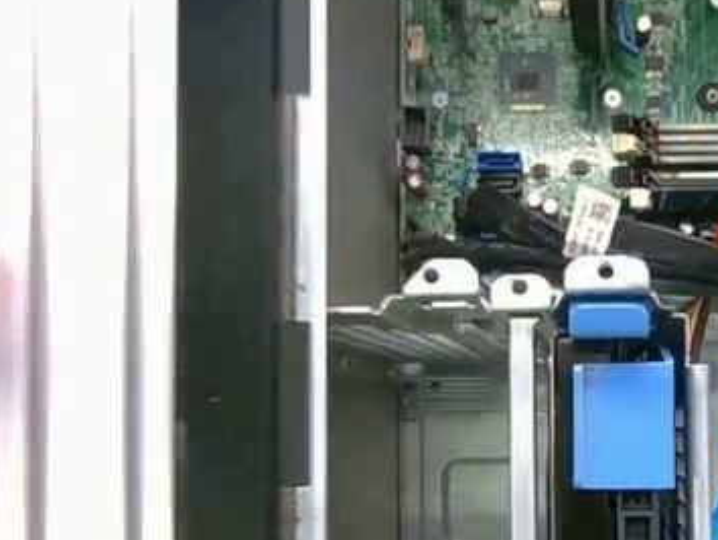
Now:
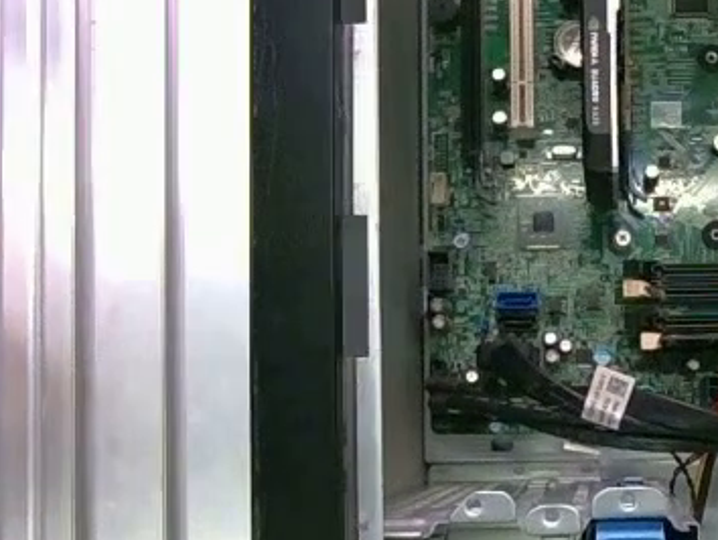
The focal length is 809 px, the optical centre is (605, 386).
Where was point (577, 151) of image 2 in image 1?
[564, 6]
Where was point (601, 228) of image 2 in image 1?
[589, 88]
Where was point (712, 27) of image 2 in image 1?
out of view
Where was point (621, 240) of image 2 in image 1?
[610, 101]
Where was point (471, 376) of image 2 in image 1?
[449, 237]
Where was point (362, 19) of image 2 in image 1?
out of view
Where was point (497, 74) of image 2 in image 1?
out of view
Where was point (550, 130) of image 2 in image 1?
out of view
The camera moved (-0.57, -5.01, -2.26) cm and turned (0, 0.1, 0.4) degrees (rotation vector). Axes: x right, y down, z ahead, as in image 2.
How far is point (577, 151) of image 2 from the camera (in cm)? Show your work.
In image 1: (564, 6)
Lens distortion: small
Corrected for the turn = (564, 6) rotated by (0, -0.1, -0.4) degrees = (560, 6)
Parallax in y = 6 - 151 = -145 px
Pixels from centre = 6 - 386 = -380 px
Depth = (focal length * move down - pixels from centre * move ahead) / parallax = (809 * (-5.01) - (-380) * (-2.26)) / (-145) = (-4053.09 - 858.8) / (-145) = -4911.89 / (-145) = 33.9 cm
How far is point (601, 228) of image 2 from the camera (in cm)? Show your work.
In image 1: (589, 88)
Lens distortion: small
Corrected for the turn = (589, 88) rotated by (0, -0.1, -0.4) degrees = (586, 88)
Parallax in y = 88 - 228 = -140 px
Pixels from centre = 88 - 386 = -298 px
Depth = (focal length * move down - pixels from centre * move ahead) / parallax = (809 * (-5.01) - (-298) * (-2.26)) / (-140) = (-4053.09 - 673.48) / (-140) = -4726.57 / (-140) = 33.8 cm
